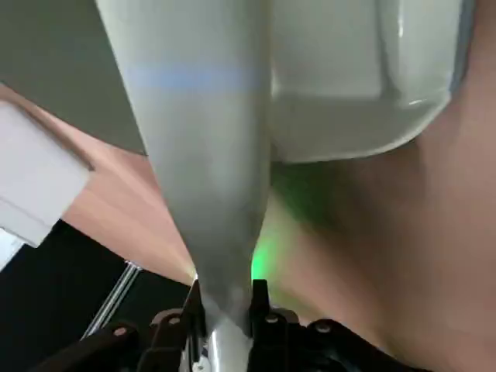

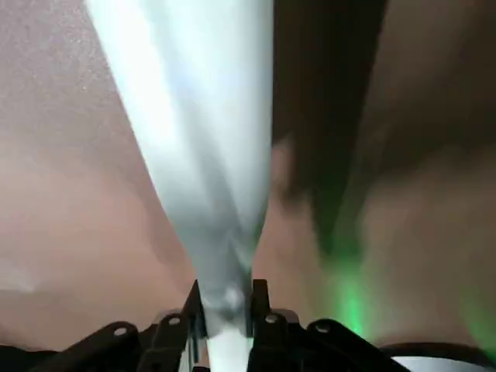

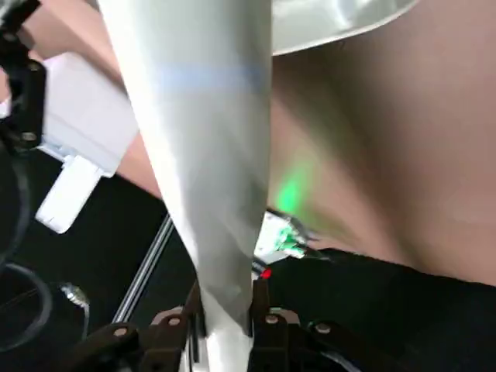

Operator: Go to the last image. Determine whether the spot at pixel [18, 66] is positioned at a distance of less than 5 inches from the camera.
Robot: no
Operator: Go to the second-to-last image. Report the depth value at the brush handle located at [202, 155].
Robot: approximately 3.5 inches
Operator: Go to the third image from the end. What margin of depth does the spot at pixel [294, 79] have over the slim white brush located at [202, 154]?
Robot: approximately 2.5 inches
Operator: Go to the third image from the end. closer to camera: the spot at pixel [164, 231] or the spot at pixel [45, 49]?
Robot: the spot at pixel [45, 49]
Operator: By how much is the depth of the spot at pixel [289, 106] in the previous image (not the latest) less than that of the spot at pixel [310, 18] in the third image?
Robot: 2.3 inches
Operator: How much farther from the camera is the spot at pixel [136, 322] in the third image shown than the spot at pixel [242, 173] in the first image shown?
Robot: 42.0 inches
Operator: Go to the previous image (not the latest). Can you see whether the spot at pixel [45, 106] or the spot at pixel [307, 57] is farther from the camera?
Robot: the spot at pixel [45, 106]
